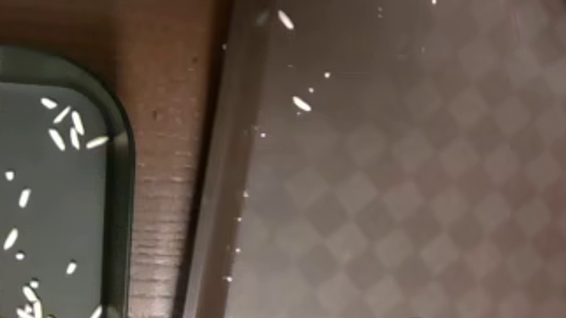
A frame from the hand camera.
- What's the extra depth of pixel <456, 209> beyond pixel <64, 183>? No need to be exact.
- 3 centimeters
- I need to know if pixel <64, 303> is closer than 44 centimeters to the camera.
1) No
2) Yes
- 2
- From the camera, how far is pixel <505, 137>?
1) 39 centimeters
2) 73 centimeters
3) 21 centimeters
- 3
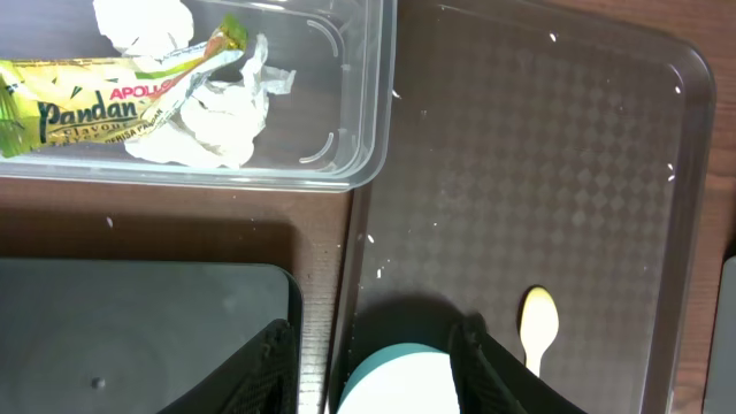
- I need to know if pixel <536, 119> is closer than 20 centimeters to the camera.
1) Yes
2) No
- 2
- From the camera, how far is pixel <541, 128>?
1) 10 centimeters
2) 55 centimeters
3) 17 centimeters
4) 31 centimeters
- 4
